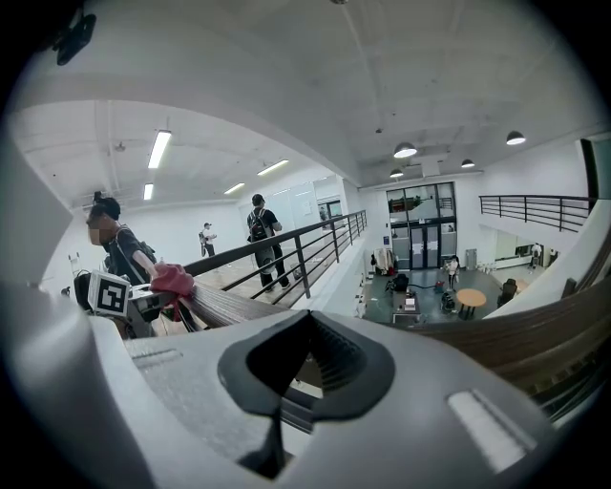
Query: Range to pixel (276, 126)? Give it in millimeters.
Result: 1252 millimeters
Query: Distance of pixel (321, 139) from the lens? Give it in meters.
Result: 2.270 meters
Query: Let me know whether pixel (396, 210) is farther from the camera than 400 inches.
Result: nope
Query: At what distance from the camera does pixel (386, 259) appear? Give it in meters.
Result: 6.743 meters
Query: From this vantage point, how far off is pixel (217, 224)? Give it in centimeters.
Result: 585.7 centimeters
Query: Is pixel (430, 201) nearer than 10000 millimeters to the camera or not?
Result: yep
